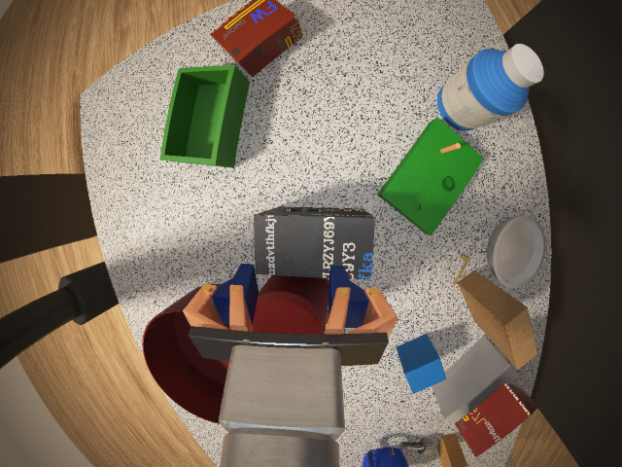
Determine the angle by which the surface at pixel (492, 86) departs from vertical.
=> about 32°
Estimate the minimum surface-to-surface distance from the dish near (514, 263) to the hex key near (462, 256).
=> about 2.2cm
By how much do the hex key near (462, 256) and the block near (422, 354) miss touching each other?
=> about 6.5cm
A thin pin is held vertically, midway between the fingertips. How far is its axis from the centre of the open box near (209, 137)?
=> about 16.7cm
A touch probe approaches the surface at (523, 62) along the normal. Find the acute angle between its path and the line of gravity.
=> about 0°
